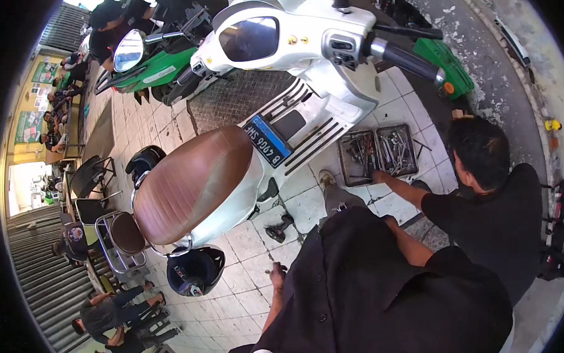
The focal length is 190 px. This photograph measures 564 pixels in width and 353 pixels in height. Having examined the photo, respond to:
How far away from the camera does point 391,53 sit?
0.653 ft

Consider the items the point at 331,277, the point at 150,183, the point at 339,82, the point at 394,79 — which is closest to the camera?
the point at 331,277

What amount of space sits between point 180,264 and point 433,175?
1724 mm

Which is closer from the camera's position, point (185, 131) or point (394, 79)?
point (394, 79)

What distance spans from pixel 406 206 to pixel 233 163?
1227 millimetres

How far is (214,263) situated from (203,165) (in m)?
0.53

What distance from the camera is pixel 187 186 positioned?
64.4 cm

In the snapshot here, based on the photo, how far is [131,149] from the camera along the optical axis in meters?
1.74

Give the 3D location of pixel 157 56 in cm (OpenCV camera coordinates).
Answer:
(-76.2, -72.8, 81.2)

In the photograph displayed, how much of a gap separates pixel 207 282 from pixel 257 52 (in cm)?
90.4

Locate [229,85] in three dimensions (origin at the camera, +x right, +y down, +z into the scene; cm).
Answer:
(-44.0, -74.9, 142.4)

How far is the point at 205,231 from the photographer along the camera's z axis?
2.551 ft

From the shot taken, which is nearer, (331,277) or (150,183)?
(331,277)

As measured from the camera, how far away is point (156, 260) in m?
1.79

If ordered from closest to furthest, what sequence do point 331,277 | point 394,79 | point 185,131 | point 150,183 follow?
point 331,277
point 150,183
point 394,79
point 185,131

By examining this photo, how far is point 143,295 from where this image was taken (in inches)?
66.83

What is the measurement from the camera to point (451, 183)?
1052 mm

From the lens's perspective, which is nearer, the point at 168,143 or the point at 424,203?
the point at 424,203

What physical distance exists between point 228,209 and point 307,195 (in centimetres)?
69.7

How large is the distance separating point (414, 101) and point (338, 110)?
2.912 feet

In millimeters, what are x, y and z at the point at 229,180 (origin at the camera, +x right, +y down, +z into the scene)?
(-191, 12, 686)

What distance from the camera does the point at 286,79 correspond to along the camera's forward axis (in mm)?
1357

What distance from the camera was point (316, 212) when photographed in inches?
52.59
